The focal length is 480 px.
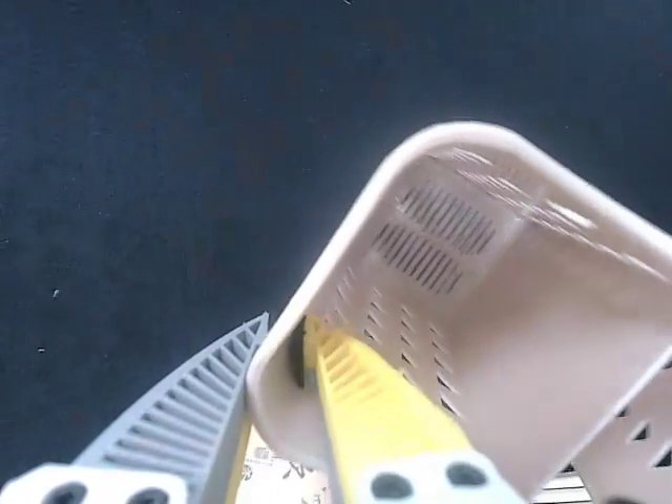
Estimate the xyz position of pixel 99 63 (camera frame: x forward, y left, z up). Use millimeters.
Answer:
(246, 115, 94)

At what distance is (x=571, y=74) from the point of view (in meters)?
0.26

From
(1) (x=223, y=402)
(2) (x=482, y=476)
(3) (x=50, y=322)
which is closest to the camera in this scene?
(2) (x=482, y=476)

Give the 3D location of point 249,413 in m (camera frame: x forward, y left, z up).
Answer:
(0.111, 0.017, -0.039)

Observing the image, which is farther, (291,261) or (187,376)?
(291,261)

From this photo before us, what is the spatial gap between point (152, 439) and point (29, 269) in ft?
0.61

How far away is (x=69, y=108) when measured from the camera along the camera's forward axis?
0.24 meters

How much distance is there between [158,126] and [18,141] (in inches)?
2.71

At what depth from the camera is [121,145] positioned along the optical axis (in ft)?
0.80

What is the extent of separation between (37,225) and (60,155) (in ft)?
0.12

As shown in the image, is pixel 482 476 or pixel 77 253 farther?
pixel 77 253

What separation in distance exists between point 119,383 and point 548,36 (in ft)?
0.94

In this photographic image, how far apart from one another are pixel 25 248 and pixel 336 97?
0.17 meters

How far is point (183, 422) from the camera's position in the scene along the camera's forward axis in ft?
0.30

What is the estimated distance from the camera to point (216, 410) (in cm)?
9.6

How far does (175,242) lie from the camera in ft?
0.78

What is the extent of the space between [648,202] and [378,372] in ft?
0.75

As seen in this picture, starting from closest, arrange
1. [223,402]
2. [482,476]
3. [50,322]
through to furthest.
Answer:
[482,476] → [223,402] → [50,322]

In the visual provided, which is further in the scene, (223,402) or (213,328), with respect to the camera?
(213,328)

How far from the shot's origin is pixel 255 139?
9.74 inches

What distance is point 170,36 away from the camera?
0.821 feet

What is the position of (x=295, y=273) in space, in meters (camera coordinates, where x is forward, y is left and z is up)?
(0.241, 0.014, -0.014)

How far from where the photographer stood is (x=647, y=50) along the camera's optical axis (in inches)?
10.55
